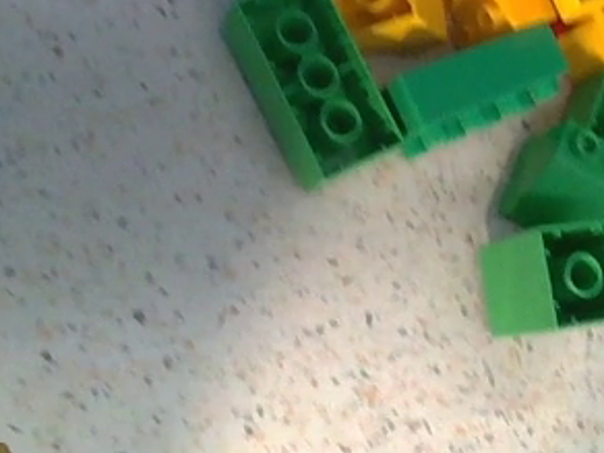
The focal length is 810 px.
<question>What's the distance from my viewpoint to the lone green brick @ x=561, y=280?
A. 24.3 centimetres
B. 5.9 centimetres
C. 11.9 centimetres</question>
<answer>A</answer>
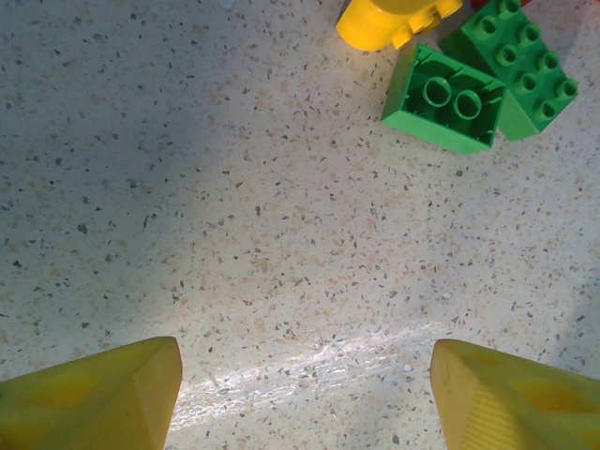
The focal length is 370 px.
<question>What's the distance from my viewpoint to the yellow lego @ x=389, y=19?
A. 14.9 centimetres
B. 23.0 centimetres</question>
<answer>A</answer>
